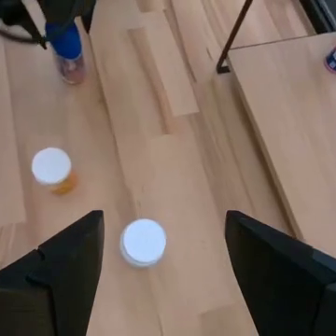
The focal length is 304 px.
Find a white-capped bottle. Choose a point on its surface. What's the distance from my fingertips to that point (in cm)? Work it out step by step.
Where the fingertips would meet: at (168, 221), depth ≈ 10.9 cm
White-capped bottle: at (144, 242), depth ≈ 30.4 cm
Ahead = object depth − fingertip depth = 30.4 − 10.9 = 19.5 cm
Right of the fingertips ≈ -0.5 cm
Down from the fingertips ≈ 5.4 cm
Total distance = √(ahead² + right² + down²) = √(19.5² + (-0.5)² + 5.4²) = 20.2 cm
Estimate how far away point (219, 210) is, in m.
0.41
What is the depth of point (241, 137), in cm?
45.3
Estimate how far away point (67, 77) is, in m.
0.45
